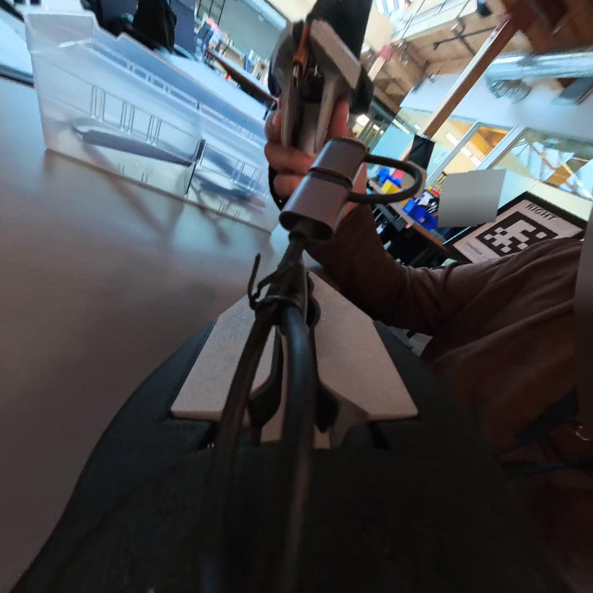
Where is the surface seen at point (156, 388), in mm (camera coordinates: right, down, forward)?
(-39, 26, 70)

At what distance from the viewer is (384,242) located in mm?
2812

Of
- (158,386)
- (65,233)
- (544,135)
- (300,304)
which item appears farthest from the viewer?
(544,135)

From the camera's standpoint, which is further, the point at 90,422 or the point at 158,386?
the point at 90,422

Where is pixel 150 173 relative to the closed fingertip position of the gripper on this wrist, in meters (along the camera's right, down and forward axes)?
(-0.170, -0.130, 0.139)

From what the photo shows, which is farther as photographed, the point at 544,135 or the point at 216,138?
the point at 544,135

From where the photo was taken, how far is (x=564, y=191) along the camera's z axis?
3613mm

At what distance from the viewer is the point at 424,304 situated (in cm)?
39.5

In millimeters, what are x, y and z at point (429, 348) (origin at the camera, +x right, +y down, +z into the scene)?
(208, 82, 388)

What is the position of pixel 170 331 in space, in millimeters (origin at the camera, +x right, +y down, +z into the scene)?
(-92, 26, 183)

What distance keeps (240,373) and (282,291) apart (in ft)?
0.118

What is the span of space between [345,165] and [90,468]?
0.141 m

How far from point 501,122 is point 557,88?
2.172 feet

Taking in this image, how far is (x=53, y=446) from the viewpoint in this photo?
11.3cm

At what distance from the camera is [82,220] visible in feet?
0.696

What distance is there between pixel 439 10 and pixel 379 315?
6.489 m

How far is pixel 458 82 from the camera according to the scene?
3.456m

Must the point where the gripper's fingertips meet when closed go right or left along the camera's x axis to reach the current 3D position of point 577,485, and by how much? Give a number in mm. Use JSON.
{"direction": "right", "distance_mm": 242}

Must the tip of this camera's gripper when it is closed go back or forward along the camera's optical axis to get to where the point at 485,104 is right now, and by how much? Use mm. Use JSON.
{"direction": "forward", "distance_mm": 4106}

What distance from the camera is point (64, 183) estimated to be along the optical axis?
23.2 cm

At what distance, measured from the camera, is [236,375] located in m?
0.070

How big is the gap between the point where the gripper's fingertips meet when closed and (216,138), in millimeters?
223

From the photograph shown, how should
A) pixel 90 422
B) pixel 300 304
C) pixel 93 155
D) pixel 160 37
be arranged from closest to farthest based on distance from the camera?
pixel 300 304 → pixel 90 422 → pixel 93 155 → pixel 160 37

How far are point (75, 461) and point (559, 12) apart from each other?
5.402 metres

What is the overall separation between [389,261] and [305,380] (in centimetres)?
36.2

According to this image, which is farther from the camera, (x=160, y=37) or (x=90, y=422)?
(x=160, y=37)

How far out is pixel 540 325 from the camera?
0.940ft
